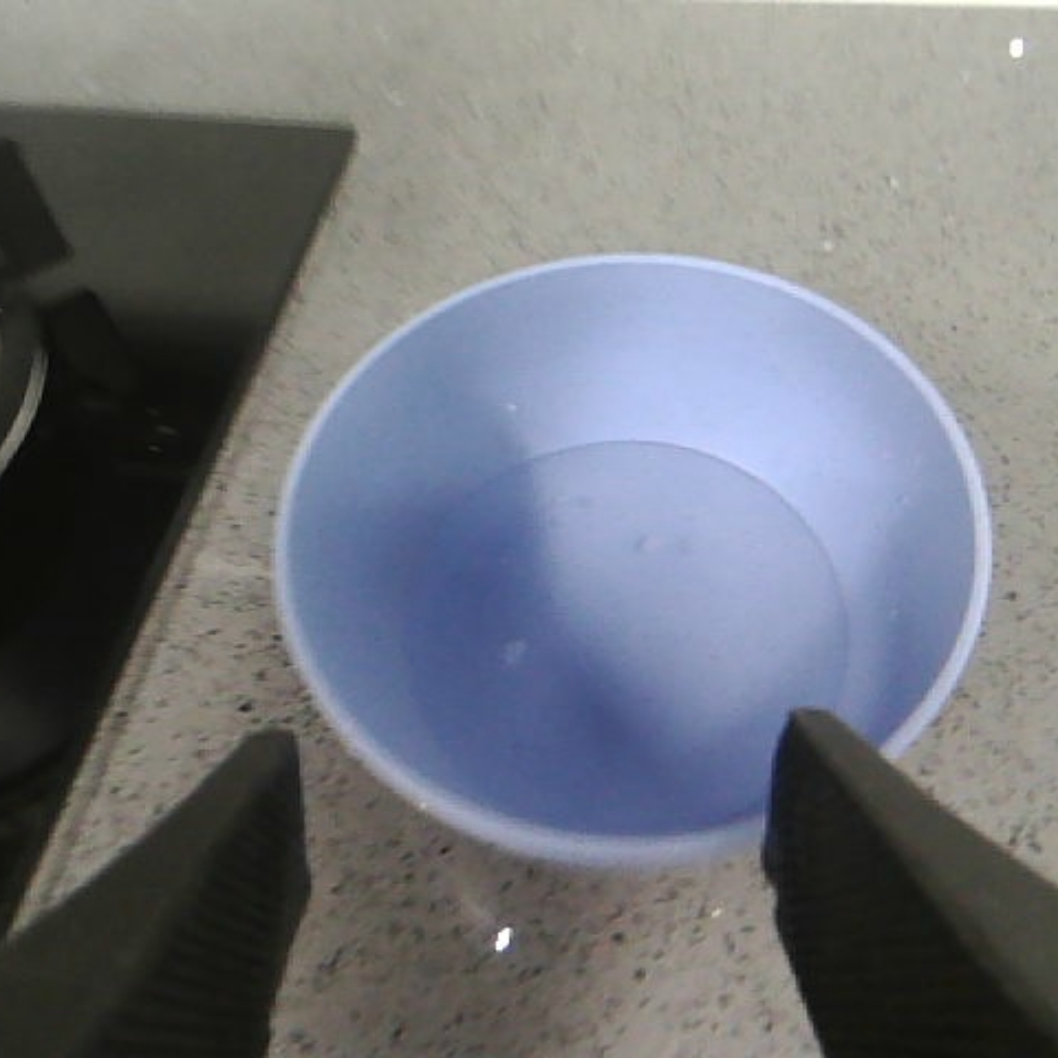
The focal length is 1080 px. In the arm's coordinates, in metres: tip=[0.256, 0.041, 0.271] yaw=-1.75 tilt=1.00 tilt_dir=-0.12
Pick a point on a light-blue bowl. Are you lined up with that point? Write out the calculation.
Light-blue bowl: at (631, 552)
Spot straight below the gripper: (610, 1051)
Offset right in the picture ≈ 0.014 m
Offset up in the picture ≈ 0.119 m
Picture right, in the arm's axes = (cos(yaw), sin(yaw)) = (cos(-1.75), sin(-1.75)) = (-0.178, -0.984)
Picture up, in the arm's axes = (-sin(yaw), cos(yaw)) = (0.984, -0.178)
Move = offset right × picture right + offset up × picture up = 0.014 × (-0.178, -0.984) + 0.119 × (0.984, -0.178) = (0.115, -0.035) m
Target = tip + move = (0.256, 0.041) + (0.115, -0.035) = (0.371, 0.006) m
Length of the move = √(0.115² + (-0.035)²) = 0.120 m
Lined up (within 0.02 m)? 0.120 ≥ 0.02, so no
